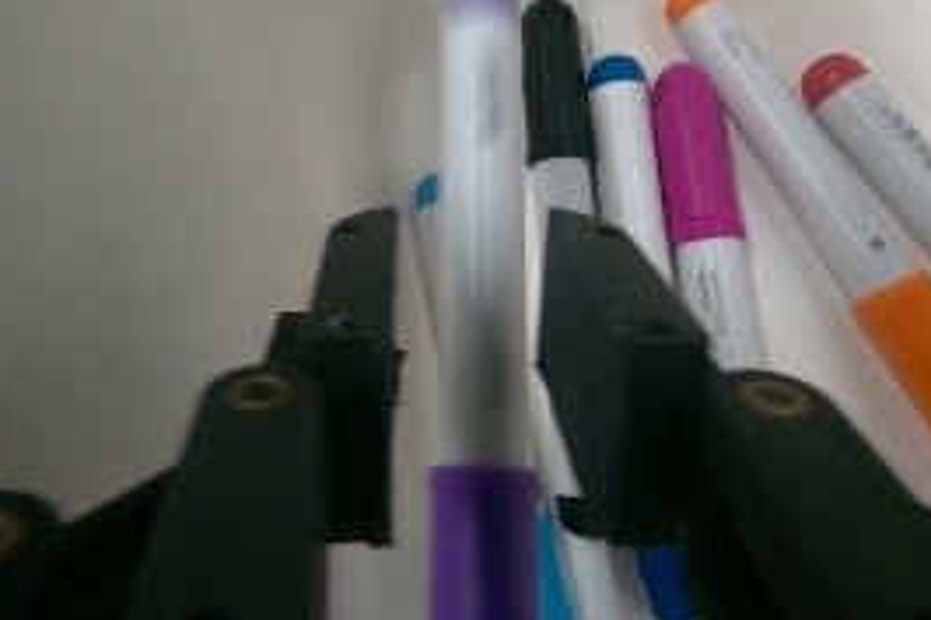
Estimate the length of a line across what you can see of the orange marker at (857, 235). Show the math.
Actual size ≈ 1.4 cm
Endpoints: (826, 258), (880, 220)
Size in the image = sqrt((880 - 826)^2 + (258 - 220)^2) = 66 px
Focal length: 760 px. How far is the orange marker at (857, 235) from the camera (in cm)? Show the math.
Distance from the camera = focal length * actual size / size in the image = 760 * 1.4 / 66 = 16.1 cm
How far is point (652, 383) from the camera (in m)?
0.069
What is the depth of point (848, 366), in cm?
17.4
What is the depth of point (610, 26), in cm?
20.5
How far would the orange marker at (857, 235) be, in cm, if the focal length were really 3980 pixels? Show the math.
Distance from the camera = focal length * actual size / size in the image = 3980 * 1.4 / 66 = 84.4 cm
